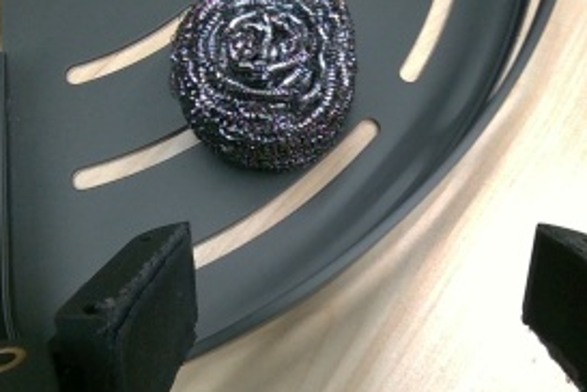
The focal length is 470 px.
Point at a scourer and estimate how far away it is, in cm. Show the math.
Location: (265, 67)
Edges: (170, 72), (355, 72)
Size in pixels = 355 - 170 = 185 px
Real size ~ 5.5 cm
Distance = focal length * real size / size in pixels = 470 * 5.5 / 185 = 14.0 cm
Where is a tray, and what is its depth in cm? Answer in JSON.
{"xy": [37, 126], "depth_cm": 16.7}
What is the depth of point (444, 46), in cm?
18.2
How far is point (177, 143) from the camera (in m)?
0.17
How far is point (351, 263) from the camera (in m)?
0.15
